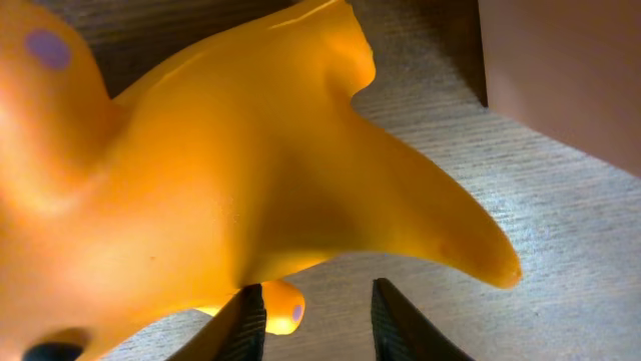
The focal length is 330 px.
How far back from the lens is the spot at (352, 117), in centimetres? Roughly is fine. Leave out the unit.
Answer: 10
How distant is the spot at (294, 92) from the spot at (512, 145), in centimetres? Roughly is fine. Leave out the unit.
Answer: 9
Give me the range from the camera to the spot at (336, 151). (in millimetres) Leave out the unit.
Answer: 93
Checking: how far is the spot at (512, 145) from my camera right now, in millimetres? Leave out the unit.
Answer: 124
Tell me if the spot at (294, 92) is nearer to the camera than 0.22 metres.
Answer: yes
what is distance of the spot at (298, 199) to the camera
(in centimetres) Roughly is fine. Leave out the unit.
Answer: 9
